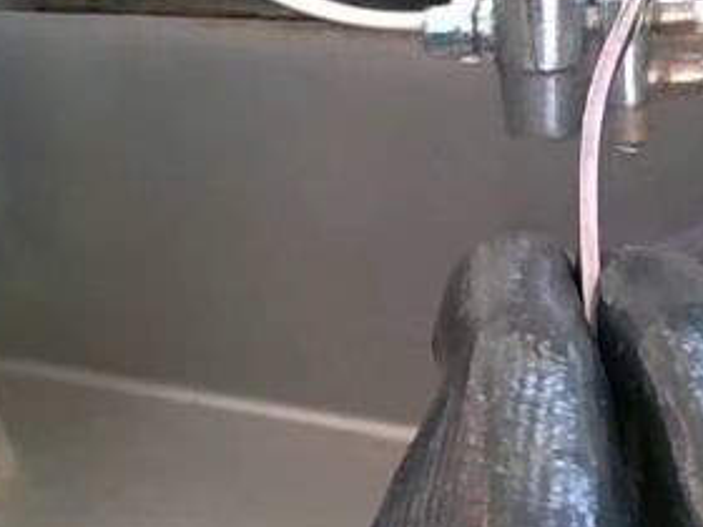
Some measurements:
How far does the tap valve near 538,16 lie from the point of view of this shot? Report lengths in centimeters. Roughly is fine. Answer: 24 cm
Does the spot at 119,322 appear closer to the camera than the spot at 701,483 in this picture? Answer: no
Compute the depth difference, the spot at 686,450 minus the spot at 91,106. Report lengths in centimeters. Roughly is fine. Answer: -41 cm
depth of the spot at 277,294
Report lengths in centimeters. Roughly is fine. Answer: 49 cm
